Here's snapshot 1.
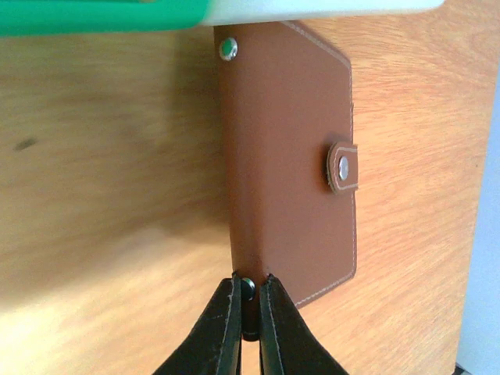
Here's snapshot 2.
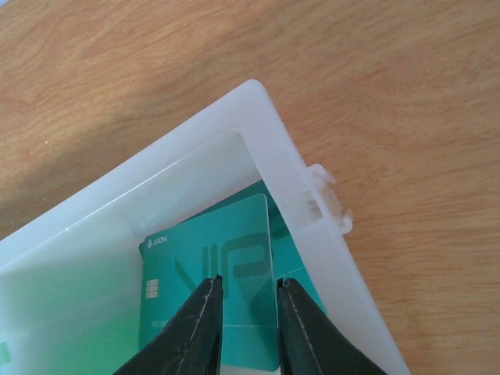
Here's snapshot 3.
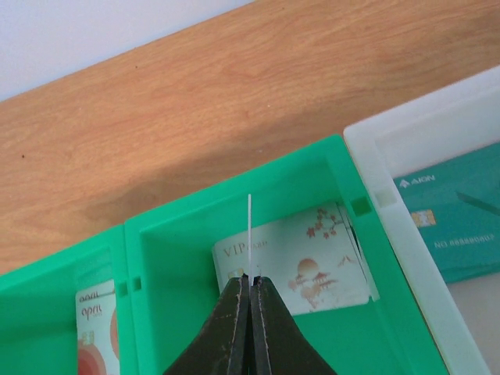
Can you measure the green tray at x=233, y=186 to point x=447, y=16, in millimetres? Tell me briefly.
Around 202 millimetres, point to point.

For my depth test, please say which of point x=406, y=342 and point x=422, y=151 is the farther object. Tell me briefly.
Point x=422, y=151.

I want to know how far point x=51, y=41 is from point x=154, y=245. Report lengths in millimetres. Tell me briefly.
Close to 295 millimetres.

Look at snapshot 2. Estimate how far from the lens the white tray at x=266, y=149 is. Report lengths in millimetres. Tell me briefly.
Depth: 76 millimetres.

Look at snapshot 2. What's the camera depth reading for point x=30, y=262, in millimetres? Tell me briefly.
Roughly 104 millimetres from the viewpoint.

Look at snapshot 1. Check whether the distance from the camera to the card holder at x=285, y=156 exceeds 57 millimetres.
Yep

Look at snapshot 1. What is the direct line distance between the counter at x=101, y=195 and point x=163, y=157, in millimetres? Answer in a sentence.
That's roughly 25 millimetres.

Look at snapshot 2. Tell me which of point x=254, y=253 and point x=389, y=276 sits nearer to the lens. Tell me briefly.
point x=254, y=253

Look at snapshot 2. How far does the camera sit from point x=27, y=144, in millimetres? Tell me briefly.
Around 216 millimetres.

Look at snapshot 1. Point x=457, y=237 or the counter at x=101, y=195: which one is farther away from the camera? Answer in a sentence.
The farther one is point x=457, y=237.

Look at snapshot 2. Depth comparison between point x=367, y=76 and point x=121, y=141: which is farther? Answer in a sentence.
That would be point x=121, y=141.

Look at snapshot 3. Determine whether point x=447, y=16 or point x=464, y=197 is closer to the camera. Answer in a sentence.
Pretty sure it's point x=464, y=197.

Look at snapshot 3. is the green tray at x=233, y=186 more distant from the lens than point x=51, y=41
Nope

